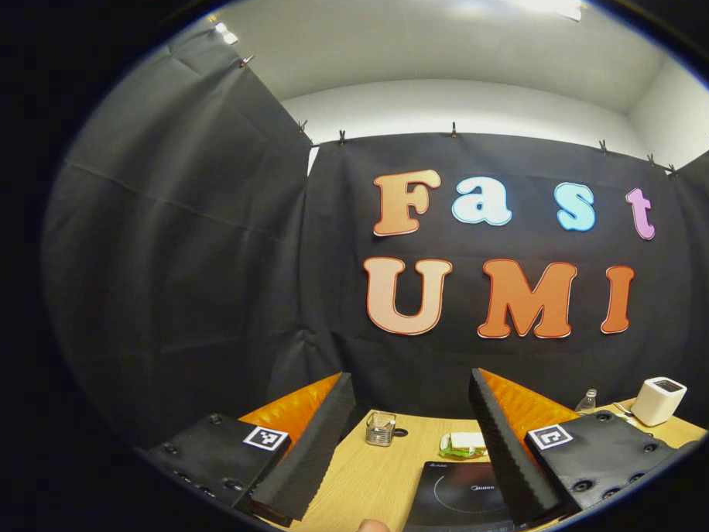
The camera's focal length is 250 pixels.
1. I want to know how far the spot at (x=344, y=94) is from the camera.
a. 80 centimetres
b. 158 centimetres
b
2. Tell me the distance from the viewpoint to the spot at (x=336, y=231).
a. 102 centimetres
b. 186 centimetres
a
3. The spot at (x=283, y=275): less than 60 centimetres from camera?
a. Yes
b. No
b
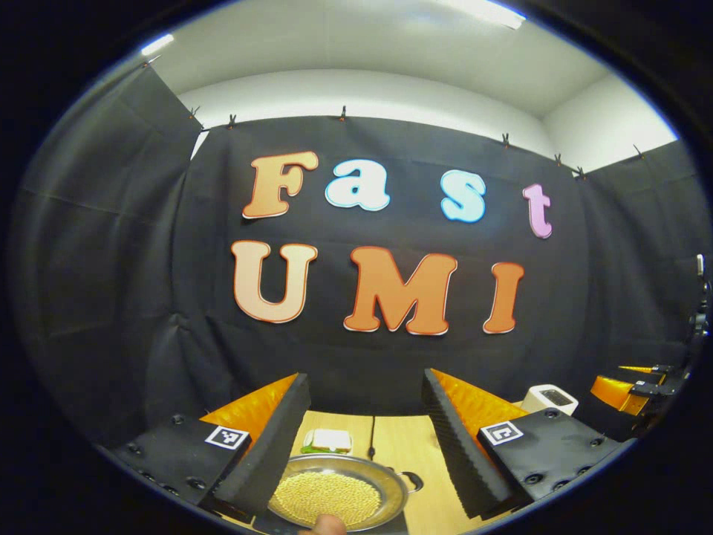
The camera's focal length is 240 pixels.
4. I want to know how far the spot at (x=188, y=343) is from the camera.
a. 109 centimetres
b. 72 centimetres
b
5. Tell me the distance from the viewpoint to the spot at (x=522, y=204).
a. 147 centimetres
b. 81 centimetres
b
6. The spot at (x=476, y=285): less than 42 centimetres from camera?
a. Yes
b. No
b
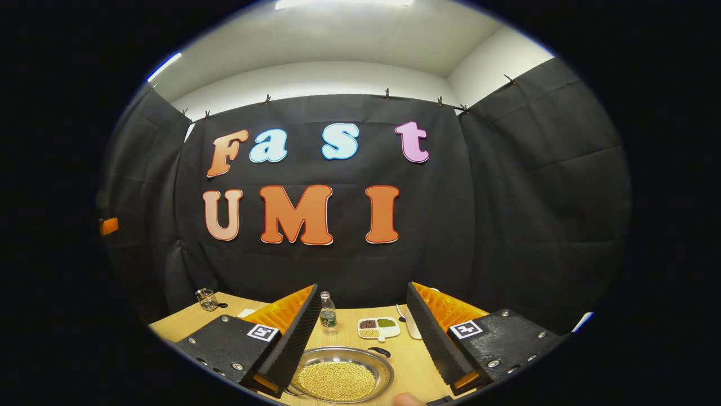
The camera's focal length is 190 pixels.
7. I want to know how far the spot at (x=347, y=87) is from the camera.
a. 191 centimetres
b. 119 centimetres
b
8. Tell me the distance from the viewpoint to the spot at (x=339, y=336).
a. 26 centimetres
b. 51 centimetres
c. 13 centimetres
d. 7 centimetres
b
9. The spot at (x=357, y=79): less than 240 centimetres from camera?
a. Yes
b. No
a
